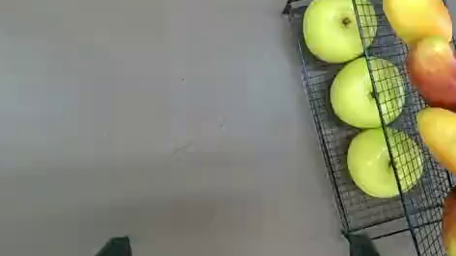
> how far to the green apple near column 333, row 38 from gripper tips in each direction
[a] 107 mm right, then 109 mm up, then 405 mm forward
[b] 107 mm left, then 109 mm up, then 405 mm forward
[c] 107 mm left, then 109 mm down, then 405 mm forward
[d] 107 mm right, then 109 mm down, then 405 mm forward
a
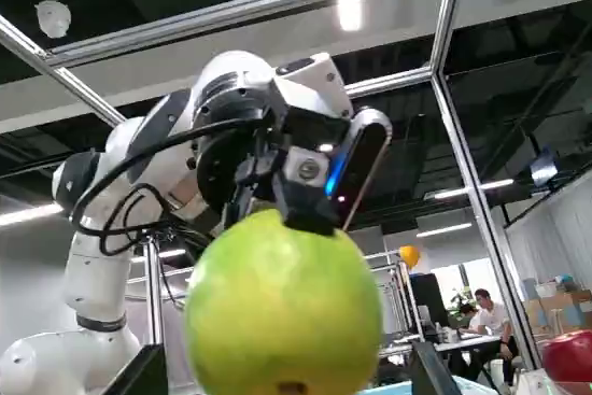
> how far to the apple near column 576, row 360 from gripper tips in each direction
[a] 297 mm left, then 160 mm down, then 289 mm forward
[b] 297 mm right, then 160 mm down, then 289 mm forward
[c] 297 mm right, then 160 mm up, then 289 mm forward
[d] 297 mm left, then 160 mm up, then 289 mm forward
b
